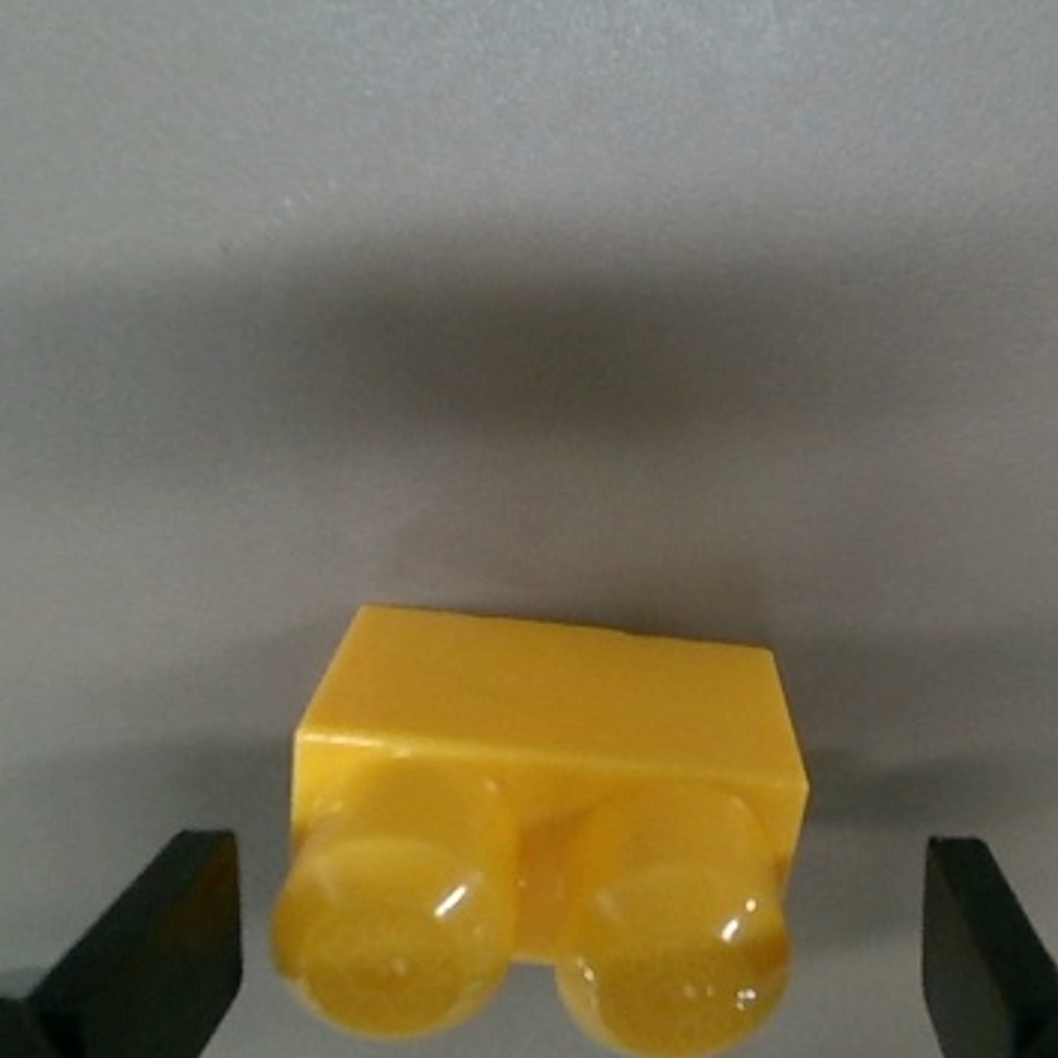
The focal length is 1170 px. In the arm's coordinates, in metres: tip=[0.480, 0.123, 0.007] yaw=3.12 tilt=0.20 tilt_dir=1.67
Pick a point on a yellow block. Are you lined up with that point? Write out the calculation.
Yellow block: pixel (573, 798)
Spot straight below the gripper: (586, 862)
Offset right in the picture ~ -0.001 m
Offset up in the picture ~ 0.025 m
Picture right, in the arm's axes = (cos(yaw), sin(yaw)) = (cos(3.12), sin(3.12)) = (-1.000, 0.022)
Picture up, in the arm's axes = (-sin(yaw), cos(yaw)) = (-0.022, -1.000)
Move = offset right * picture right + offset up * picture up = -0.001 * (-1.000, 0.022) + 0.025 * (-0.022, -1.000) = (0.000, -0.025) m
Goal = tip + move = (0.480, 0.123) + (0.000, -0.025) = (0.480, 0.098) m
Distance to move = sqrt(0.000**2 + (-0.025)**2) = 0.025 m
Lined up (within 0.02 m)? 0.025 >= 0.02, so no
